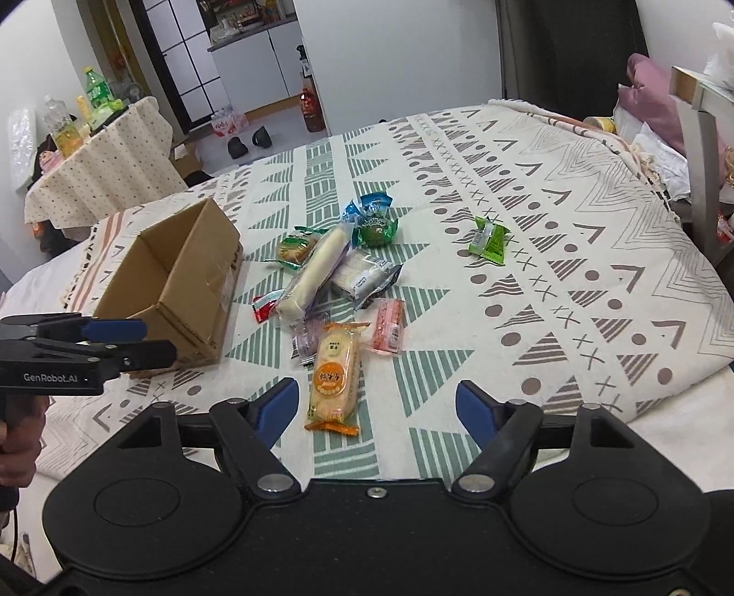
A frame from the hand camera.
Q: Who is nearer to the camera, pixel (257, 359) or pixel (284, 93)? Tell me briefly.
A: Pixel (257, 359) is closest.
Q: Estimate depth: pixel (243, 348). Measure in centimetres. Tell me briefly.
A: I'd say 36.2 cm.
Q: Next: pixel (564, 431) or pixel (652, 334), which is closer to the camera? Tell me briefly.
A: Pixel (564, 431).
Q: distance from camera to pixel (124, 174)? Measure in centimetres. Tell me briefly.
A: Roughly 78.3 cm.
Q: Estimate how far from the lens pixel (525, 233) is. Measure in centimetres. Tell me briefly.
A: Roughly 38.8 cm.
